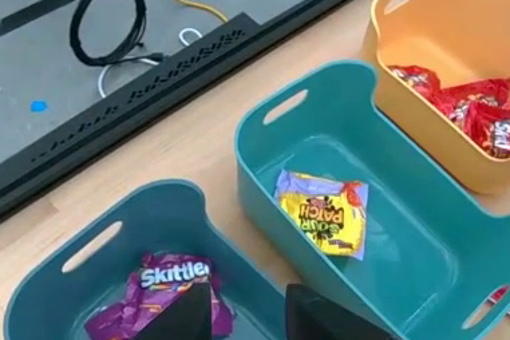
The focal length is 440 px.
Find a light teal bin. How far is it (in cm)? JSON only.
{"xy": [449, 252], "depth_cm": 35.5}
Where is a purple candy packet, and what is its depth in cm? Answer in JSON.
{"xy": [169, 272], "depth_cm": 31.2}
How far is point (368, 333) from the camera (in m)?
0.076
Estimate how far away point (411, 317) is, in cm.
33.3
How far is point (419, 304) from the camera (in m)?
0.338
